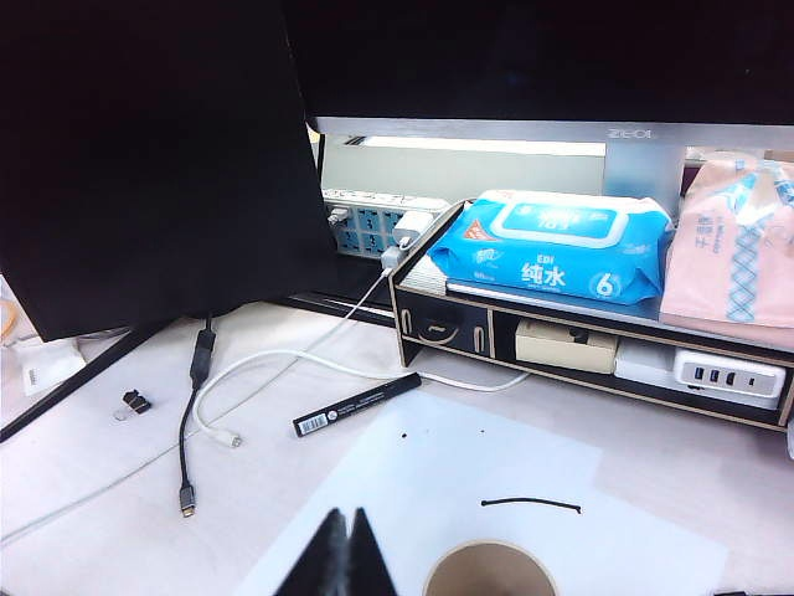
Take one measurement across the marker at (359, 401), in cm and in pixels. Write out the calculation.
True span ≈ 13.8 cm
Endpoints: (296, 428), (420, 377)
Apparent span = √((420 − 296)² + (428 − 377)²) = 134 px
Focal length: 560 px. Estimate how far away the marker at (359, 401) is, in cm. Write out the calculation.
Depth = focal length × true span ÷ apparent span = 560 × 13.8 ÷ 134 = 57.7 cm
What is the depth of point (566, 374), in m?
0.53
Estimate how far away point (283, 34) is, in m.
0.54
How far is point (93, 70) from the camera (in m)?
0.53
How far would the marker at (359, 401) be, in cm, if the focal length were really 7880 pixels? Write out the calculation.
Depth = focal length × true span ÷ apparent span = 7880 × 13.8 ÷ 134 = 811.5 cm
